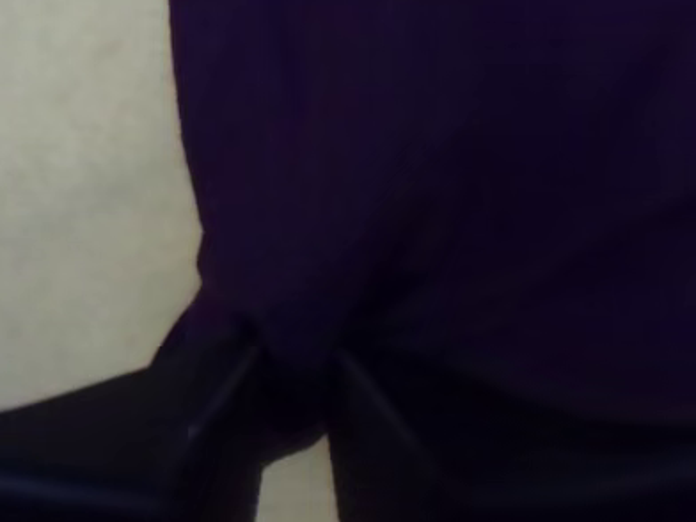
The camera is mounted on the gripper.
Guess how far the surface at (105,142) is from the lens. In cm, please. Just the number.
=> 12.2
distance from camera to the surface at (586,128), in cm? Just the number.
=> 10.5
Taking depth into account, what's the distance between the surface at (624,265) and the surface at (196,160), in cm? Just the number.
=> 9.0
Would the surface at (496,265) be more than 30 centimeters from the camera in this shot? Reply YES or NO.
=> NO.
